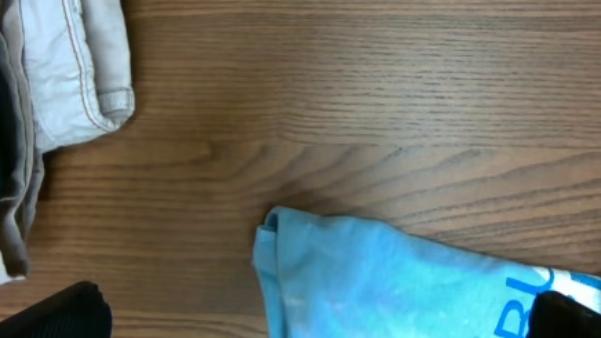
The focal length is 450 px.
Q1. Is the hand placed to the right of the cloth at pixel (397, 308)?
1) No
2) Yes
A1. 1

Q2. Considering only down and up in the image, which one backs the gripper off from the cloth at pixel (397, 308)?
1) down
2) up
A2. 2

